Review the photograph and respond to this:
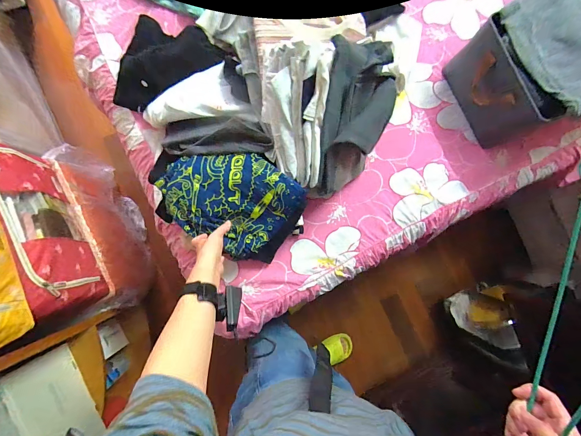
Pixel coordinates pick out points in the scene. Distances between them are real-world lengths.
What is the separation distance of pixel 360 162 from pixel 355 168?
0.02 metres

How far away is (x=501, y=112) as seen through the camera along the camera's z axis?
0.71 m

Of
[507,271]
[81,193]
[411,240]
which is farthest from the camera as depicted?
[507,271]

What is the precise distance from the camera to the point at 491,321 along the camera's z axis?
3.747 feet

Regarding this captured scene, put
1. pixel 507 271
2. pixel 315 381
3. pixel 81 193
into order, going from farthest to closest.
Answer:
pixel 507 271 > pixel 81 193 > pixel 315 381

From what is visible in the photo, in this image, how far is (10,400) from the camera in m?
0.64

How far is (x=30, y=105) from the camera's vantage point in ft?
3.75

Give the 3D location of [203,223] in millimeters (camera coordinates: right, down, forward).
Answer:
(-191, 12, 646)

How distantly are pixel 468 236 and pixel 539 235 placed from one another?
0.25 meters

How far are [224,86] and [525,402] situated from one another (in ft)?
2.54

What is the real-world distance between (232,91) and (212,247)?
14.86 inches

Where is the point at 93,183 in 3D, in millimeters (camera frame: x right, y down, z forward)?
(-732, -129, 1092)

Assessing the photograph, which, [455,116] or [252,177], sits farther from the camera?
[455,116]

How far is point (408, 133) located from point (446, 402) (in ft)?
3.85

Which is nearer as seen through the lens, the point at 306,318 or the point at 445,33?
the point at 445,33

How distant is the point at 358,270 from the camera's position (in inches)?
31.53

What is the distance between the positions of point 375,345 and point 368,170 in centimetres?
91.0

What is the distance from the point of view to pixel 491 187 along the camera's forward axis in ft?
2.70

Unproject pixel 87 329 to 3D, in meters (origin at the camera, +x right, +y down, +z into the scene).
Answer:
(-0.587, 0.321, 0.847)

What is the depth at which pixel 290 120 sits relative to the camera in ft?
1.93

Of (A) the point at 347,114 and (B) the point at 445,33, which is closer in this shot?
(A) the point at 347,114

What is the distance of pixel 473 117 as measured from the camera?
2.528 ft

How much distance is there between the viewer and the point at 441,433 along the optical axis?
1258 millimetres
